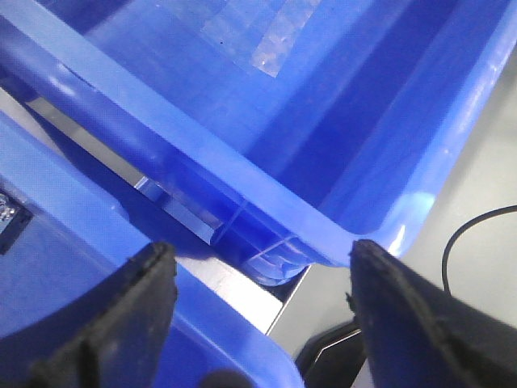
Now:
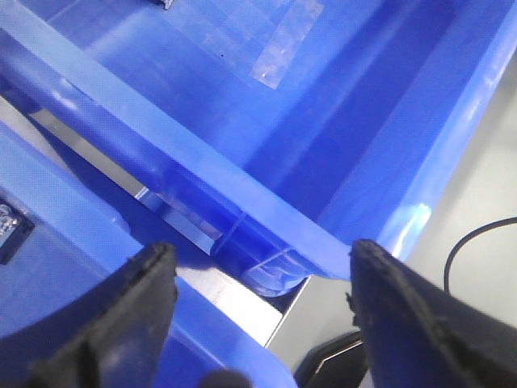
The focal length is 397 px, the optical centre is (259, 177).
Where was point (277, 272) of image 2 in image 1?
[278, 260]
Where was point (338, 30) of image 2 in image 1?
[339, 17]
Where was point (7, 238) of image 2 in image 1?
[5, 227]
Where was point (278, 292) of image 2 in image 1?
[278, 281]
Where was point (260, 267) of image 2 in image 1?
[261, 256]
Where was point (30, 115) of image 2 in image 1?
[27, 103]
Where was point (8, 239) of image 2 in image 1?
[6, 229]
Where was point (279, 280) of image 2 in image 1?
[280, 269]
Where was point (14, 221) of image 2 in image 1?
[12, 210]
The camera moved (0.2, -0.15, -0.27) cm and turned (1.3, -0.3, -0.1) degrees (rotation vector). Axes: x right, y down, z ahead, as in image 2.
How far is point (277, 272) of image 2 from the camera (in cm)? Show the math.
In image 1: (278, 260)
Lens distortion: small
With the camera's turn undone = (278, 260) rotated by (-1.3, 0.3, 0.1) degrees = (280, 270)
Parallax in x = 280 − 277 = 3 px, too small to triangulate
Depth by eye ≈ 25.8 cm
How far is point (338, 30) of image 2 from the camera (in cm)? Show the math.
In image 1: (339, 17)
Lens distortion: small
With the camera's turn undone = (339, 17) rotated by (-1.3, 0.3, 0.1) degrees = (341, 27)
Parallax in x = 341 − 338 = 3 px, too small to triangulate
Depth by eye ≈ 45.8 cm
